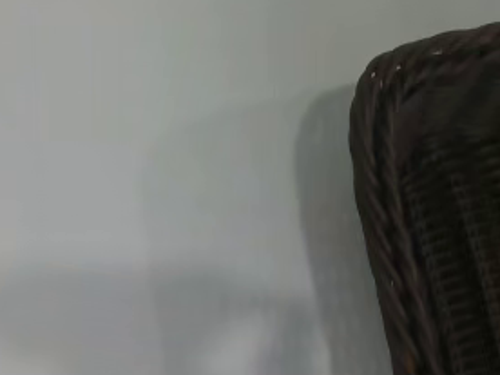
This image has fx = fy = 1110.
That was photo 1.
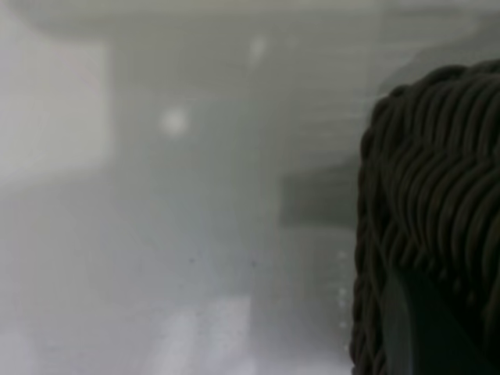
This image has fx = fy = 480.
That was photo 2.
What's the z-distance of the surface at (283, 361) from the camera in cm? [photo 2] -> 21.4cm
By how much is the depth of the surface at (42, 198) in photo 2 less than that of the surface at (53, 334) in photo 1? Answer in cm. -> 30.1cm
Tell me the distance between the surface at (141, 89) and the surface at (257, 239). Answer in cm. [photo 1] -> 8.3cm
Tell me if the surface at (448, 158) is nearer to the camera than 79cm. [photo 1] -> yes
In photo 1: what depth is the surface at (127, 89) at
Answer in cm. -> 48.9cm
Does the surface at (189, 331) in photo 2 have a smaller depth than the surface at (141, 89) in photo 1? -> yes
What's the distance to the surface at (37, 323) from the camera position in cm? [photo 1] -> 47.2cm
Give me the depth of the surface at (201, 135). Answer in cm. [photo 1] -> 48.9cm
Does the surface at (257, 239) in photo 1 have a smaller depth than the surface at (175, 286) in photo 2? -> no
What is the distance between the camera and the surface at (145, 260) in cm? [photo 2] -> 18.6cm
